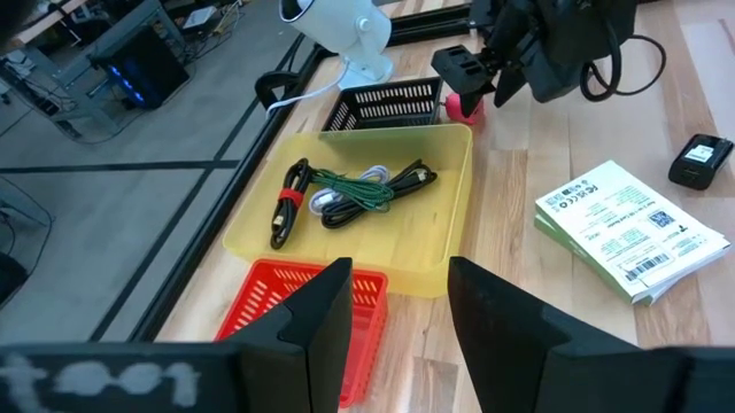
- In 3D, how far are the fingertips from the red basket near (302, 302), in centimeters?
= 4.1
